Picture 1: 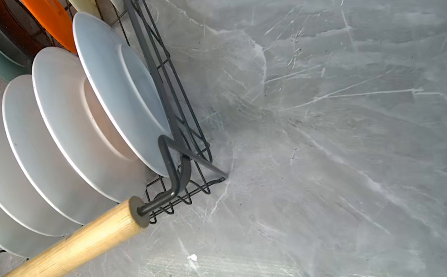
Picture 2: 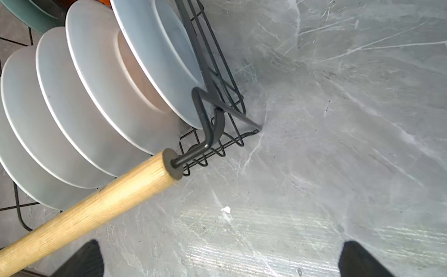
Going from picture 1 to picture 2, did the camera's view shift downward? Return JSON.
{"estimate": "yes"}

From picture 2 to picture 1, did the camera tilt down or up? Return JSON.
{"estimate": "up"}

